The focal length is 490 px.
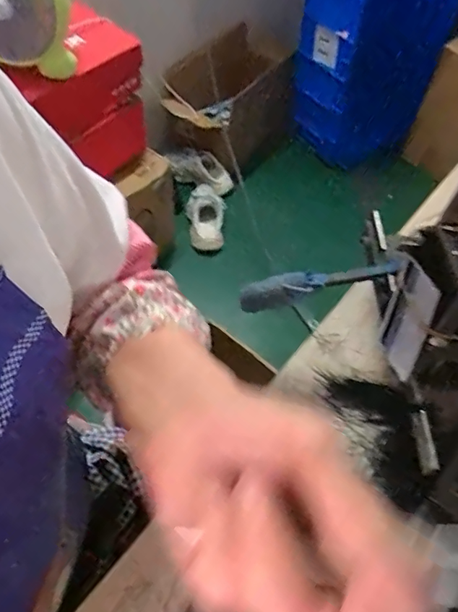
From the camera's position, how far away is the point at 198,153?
153.7 cm

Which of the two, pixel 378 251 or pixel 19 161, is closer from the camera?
pixel 19 161

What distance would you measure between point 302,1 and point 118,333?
5.368 feet

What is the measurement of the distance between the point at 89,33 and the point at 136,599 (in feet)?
3.732

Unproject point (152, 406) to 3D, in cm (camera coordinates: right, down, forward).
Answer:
(-3.7, 4.8, 23.6)

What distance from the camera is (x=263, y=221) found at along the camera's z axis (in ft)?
4.917

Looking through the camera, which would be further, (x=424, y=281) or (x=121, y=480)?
(x=121, y=480)

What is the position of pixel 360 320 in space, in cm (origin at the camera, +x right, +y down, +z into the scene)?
(13.5, 1.4, 50.1)

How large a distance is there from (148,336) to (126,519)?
25.0cm

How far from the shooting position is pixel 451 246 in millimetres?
327

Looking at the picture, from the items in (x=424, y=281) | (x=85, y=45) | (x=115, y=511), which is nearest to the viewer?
(x=424, y=281)

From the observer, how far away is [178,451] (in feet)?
0.688

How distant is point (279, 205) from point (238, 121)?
1.328ft

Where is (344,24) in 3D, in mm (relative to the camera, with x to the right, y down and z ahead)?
(326, -794, 1381)

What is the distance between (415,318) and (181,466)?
0.233 m

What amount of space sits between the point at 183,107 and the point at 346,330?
1.183 meters

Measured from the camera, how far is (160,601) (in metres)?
0.364

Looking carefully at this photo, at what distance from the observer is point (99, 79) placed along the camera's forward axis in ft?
3.729

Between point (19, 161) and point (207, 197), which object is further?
point (207, 197)

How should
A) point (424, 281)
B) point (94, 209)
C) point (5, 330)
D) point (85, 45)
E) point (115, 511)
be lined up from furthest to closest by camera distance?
point (85, 45)
point (115, 511)
point (424, 281)
point (94, 209)
point (5, 330)

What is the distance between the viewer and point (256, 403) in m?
0.207

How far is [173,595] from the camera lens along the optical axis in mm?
366

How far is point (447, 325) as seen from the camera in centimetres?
33.9
